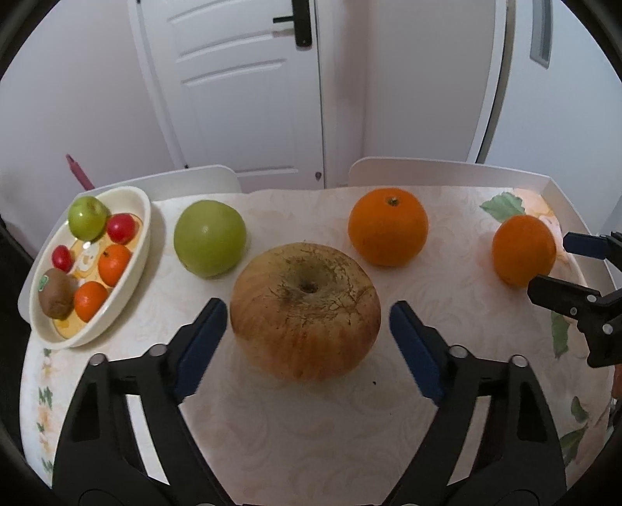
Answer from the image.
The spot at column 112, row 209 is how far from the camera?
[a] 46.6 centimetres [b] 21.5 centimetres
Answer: [b]
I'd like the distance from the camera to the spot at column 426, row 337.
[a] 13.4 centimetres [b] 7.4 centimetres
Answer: [b]
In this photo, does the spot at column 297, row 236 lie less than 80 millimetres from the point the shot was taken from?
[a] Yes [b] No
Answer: [b]
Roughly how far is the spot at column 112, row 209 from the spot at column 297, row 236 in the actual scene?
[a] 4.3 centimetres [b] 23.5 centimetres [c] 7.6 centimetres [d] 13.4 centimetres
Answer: [b]
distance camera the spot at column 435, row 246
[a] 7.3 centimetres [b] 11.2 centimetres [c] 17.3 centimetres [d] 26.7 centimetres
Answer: [c]
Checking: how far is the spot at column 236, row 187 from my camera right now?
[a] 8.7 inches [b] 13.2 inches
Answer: [a]
